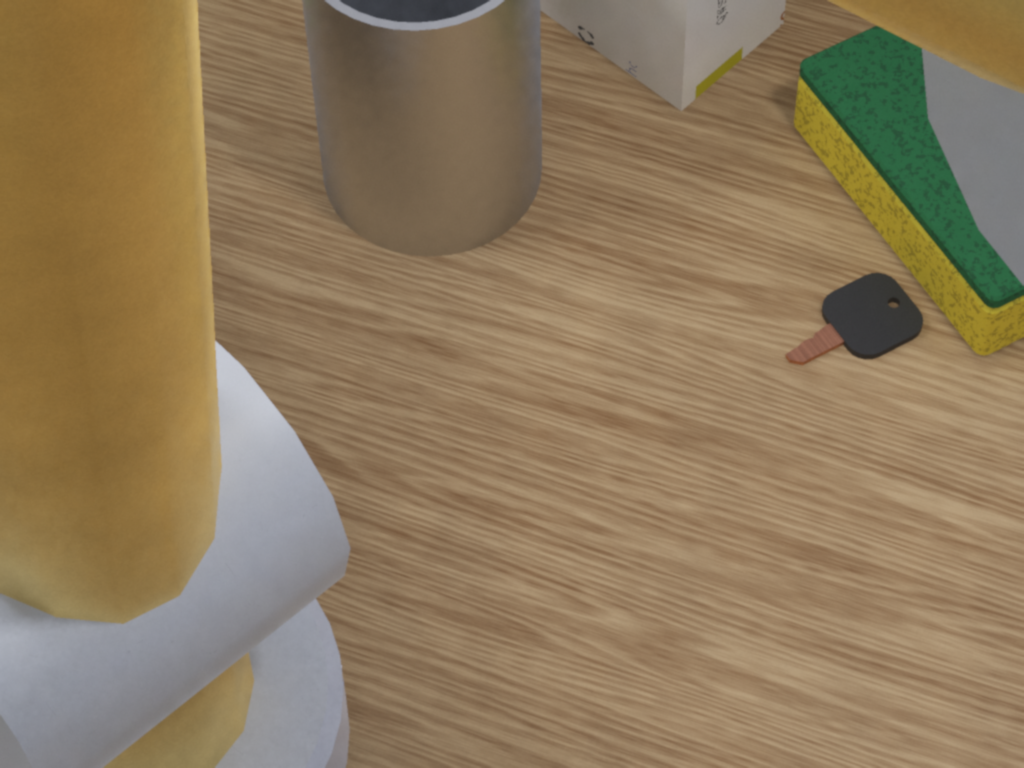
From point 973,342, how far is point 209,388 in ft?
1.096

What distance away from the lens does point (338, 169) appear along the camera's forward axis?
35.46 inches

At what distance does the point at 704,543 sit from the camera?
85.6cm

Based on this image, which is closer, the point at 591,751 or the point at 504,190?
the point at 591,751

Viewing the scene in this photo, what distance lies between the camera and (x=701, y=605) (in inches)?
33.22

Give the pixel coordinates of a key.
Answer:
(863, 320)

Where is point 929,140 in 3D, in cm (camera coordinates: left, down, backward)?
(-13.4, -7.8, -89.8)

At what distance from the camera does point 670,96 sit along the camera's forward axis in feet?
3.106

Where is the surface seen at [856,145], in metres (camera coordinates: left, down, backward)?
(-0.112, -0.077, -0.903)

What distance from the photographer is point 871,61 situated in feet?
3.006

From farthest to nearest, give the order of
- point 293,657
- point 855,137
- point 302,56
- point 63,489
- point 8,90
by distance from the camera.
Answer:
point 302,56 > point 855,137 > point 293,657 > point 63,489 > point 8,90

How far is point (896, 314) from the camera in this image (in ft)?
2.945

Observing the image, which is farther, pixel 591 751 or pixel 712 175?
pixel 712 175

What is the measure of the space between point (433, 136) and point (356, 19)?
2.16 inches

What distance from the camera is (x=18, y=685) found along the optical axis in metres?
0.671

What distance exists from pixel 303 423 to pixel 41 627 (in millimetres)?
220

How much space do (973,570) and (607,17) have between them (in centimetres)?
23.1

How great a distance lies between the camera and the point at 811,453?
87.3 cm
